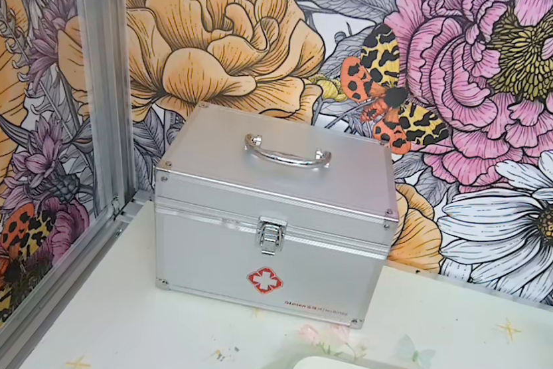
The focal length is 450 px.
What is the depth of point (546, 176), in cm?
56.0
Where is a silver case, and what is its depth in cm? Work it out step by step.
Position in the image: (226, 194)
Endpoints: (155, 189), (393, 238)
Size in the image = sqrt((393 - 155)^2 + (238 - 189)^2) = 243 px
True size: about 24.9 cm
Distance = focal length * true size / size in the image = 450 * 24.9 / 243 = 46.1 cm
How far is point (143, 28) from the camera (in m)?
0.56
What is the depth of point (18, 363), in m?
0.44
